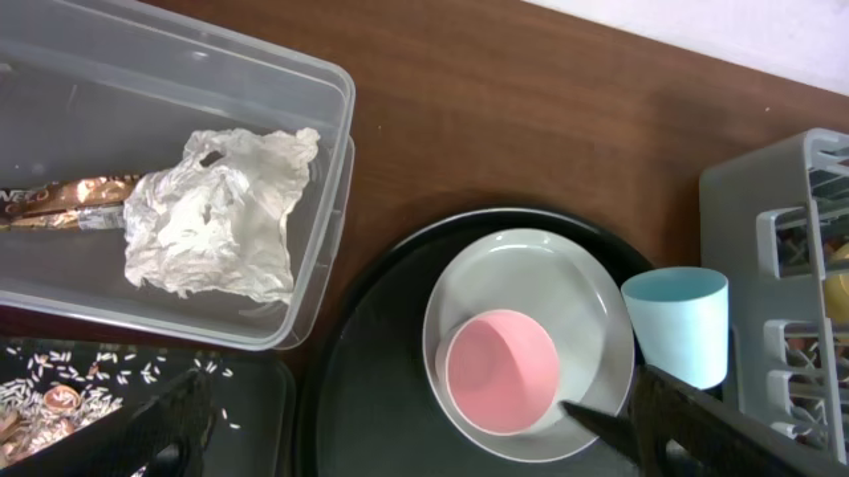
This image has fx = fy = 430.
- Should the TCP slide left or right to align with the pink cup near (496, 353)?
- right
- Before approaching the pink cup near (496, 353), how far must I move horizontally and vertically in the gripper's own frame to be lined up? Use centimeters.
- 4.9cm to the right, 12.7cm down
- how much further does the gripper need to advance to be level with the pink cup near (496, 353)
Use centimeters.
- 16.0cm
